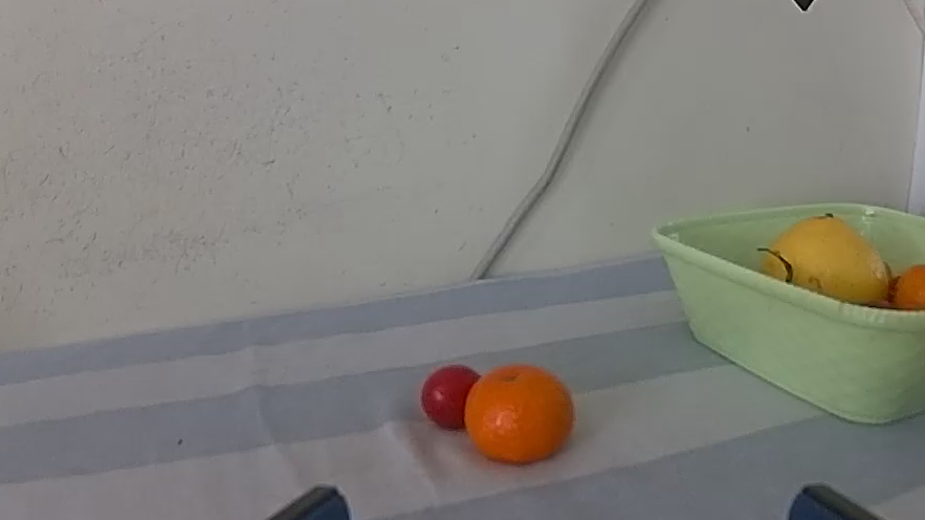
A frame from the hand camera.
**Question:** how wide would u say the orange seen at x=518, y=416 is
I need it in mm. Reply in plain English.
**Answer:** The orange seen at x=518, y=416 measures 38 mm across.

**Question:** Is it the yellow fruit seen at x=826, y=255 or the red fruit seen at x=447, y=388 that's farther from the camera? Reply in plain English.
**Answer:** Of the pair the yellow fruit seen at x=826, y=255 and the red fruit seen at x=447, y=388, the one farther out is the yellow fruit.

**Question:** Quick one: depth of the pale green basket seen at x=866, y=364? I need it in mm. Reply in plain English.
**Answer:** The distance from the camera to the pale green basket seen at x=866, y=364 is 281 mm.

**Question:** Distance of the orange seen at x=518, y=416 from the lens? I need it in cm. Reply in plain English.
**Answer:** From the lens, the orange seen at x=518, y=416 is about 26.3 cm away.

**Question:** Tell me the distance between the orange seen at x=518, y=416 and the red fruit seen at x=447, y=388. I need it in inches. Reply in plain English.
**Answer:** Measured in 3D, the distance from the orange seen at x=518, y=416 to the red fruit seen at x=447, y=388 is 1.5 in.

